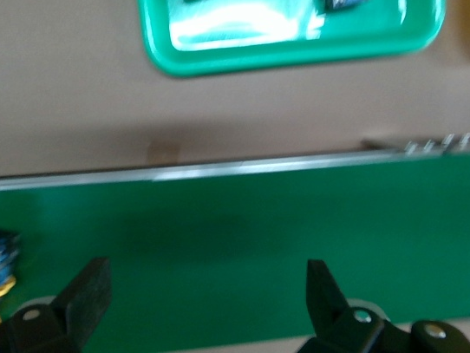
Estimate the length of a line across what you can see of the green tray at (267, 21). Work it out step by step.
Physical size ≈ 25.5 cm
Opposite edges: (139, 6), (444, 6)
Size in the image = 444 − 139 = 305 px
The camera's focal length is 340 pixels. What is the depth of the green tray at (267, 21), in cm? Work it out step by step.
Distance from the camera = focal length × physical size / size in the image = 340 × 25.5 / 305 = 28.4 cm
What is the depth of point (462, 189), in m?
0.265
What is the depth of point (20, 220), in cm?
24.3
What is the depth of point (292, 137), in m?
0.319
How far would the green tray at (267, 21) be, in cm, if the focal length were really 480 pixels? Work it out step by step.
Distance from the camera = focal length × physical size / size in the image = 480 × 25.5 / 305 = 40.1 cm
